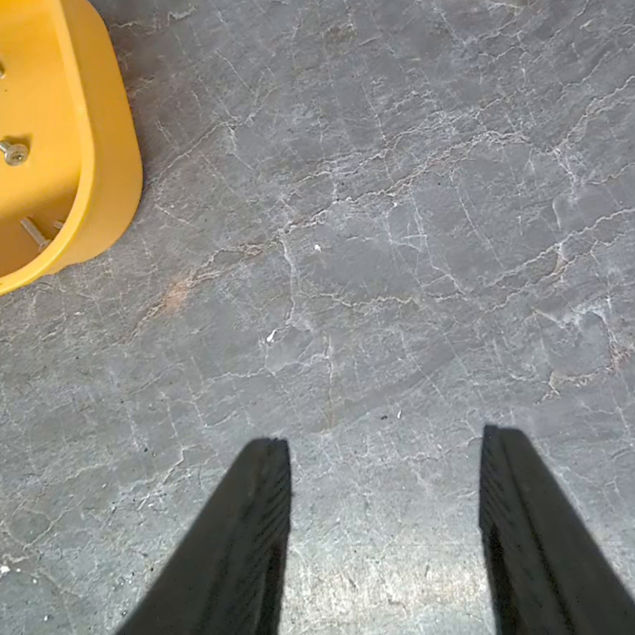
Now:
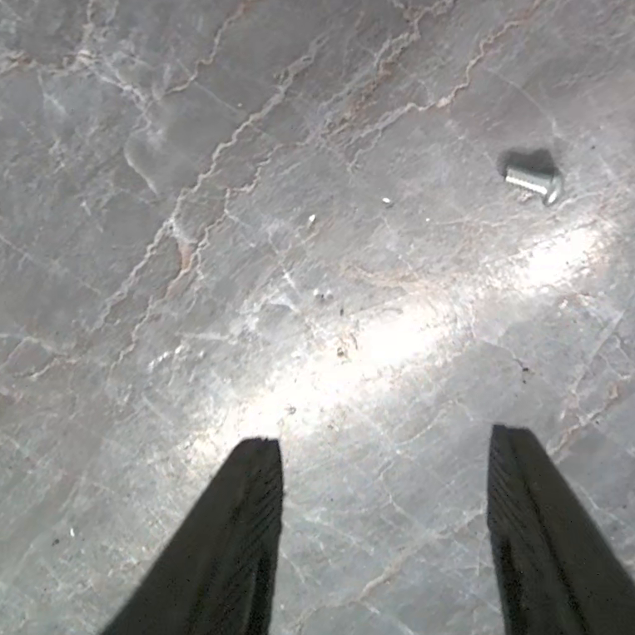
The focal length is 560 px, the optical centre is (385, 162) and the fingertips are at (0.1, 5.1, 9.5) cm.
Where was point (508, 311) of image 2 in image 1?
out of view
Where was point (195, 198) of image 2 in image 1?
[578, 238]
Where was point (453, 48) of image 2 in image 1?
out of view
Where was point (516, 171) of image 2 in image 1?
out of view
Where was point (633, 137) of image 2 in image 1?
out of view
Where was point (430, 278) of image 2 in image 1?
out of view
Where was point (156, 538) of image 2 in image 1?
[450, 443]
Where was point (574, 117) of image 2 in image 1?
out of view
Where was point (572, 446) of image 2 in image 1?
out of view
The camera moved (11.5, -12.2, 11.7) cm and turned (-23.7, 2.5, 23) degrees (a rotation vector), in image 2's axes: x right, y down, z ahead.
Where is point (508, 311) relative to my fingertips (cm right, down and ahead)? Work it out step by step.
Match in image 1: out of view, so can't triangulate
Depth by eye ≈ 15.2 cm
Right of the camera ≈ 3.4 cm
Down from the camera ≈ 3.8 cm
Offset = (right, down, depth) − fingertips = (3.4, 3.8, 15.2) − (0.1, 5.1, 9.5) = (3.3, -1.3, 5.7) cm
Between the fingers? no
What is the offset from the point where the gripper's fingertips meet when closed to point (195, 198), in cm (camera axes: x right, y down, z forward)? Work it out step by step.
Match in image 1: (578, 238)
Lens distortion: small
With the camera's turn undone = (578, 238) rotated by (23.7, -2.5, -23) degrees = (529, -74)
Disparity in x = 529 − 195 = 334 px
Pixels from centre = 529 − 385 = 144 px
Depth = (focal length × move right − pixels from centre × move ahead) ÷ disparity = (560 × 11.5 − 144 × 11.7) ÷ 334 = (6440 − 1684.8) ÷ 334 = 4755.2 ÷ 334 = 14.2 cm
Right of the camera = (x − centre x) × depth ÷ focal length = (195 − 385) × 14.2 ÷ 560 = -4.8 cm
Down from the camera = (y − centre y) × depth ÷ focal length = (198 − 162) × 14.2 ÷ 560 = 0.9 cm
Offset = (right, down, depth) − fingertips = (-4.8, 0.9, 14.2) − (0.1, 5.1, 9.5) = (-4.9, -4.2, 4.7) cm
Between the fingers? no
